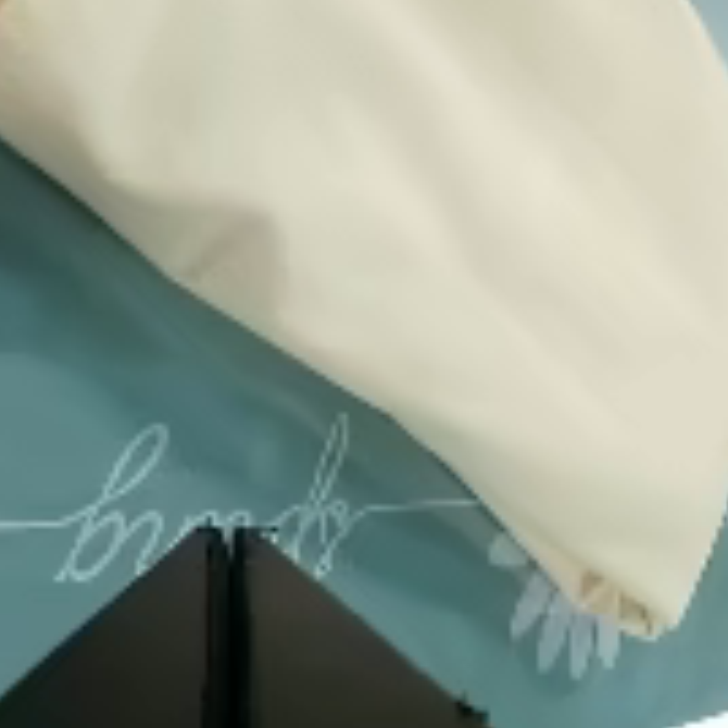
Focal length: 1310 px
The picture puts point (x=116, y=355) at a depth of 30 centimeters.
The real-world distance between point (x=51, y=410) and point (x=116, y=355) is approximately 2 centimeters.
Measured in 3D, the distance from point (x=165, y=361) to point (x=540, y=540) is 14 centimeters.
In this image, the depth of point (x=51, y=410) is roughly 29 centimeters.
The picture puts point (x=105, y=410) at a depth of 30 centimeters.
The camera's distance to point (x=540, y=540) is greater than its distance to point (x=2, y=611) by 11 centimeters.
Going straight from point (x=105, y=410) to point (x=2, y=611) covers 5 centimeters.
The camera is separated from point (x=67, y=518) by 30 centimeters.
